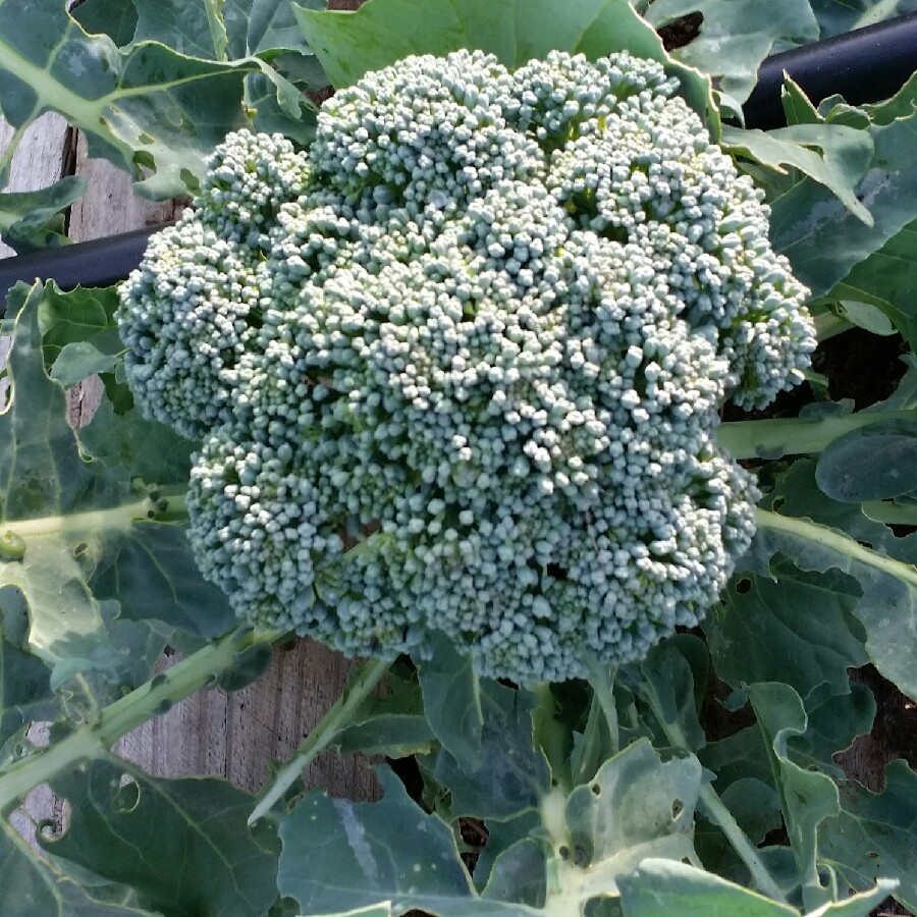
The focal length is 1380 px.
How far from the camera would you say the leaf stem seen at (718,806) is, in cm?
Roughly 39.4cm from the viewpoint.
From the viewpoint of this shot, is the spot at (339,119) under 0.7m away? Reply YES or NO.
YES
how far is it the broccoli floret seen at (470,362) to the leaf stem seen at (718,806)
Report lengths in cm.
It comes to 15.5cm.
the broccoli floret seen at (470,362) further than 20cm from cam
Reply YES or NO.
YES
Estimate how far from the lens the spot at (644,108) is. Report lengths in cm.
I'd estimate 35.3cm.
